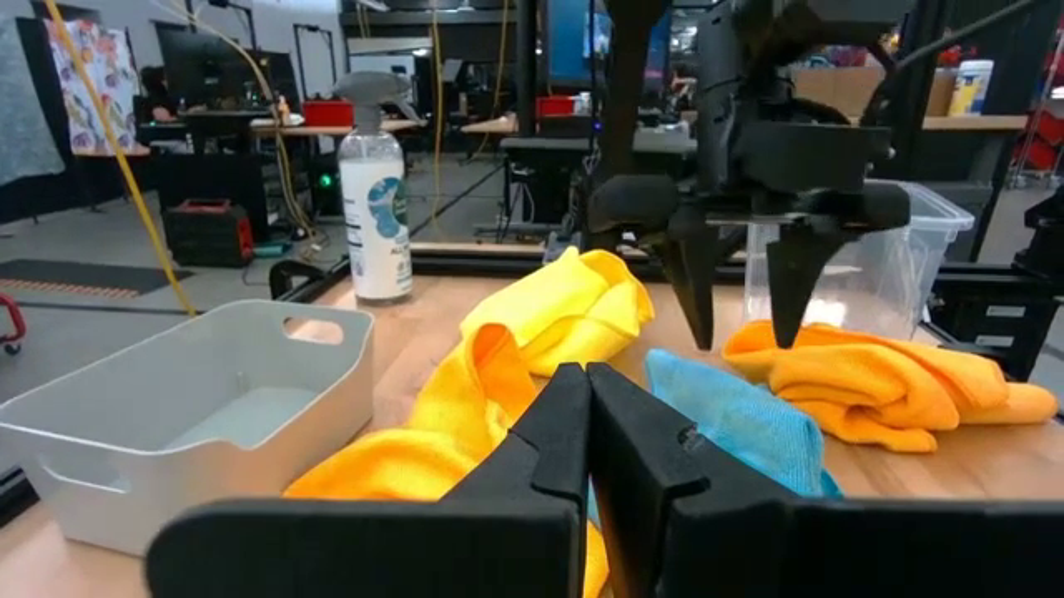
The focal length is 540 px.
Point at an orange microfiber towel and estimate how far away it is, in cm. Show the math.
Position in the image: (888, 391)
Opposite edges: (878, 442), (897, 341)
Span in the image = √((897 − 878)² + (442 − 341)²) = 103 px
Real span ≈ 7.9 cm
Depth = focal length × real span / span in the image = 540 × 7.9 / 103 = 41.4 cm
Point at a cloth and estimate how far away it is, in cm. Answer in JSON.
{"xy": [748, 421], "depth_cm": 31.0}
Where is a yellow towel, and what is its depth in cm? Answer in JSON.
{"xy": [567, 316], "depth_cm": 51.3}
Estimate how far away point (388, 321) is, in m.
0.628
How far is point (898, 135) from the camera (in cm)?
65.4
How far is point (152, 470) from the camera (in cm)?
26.5
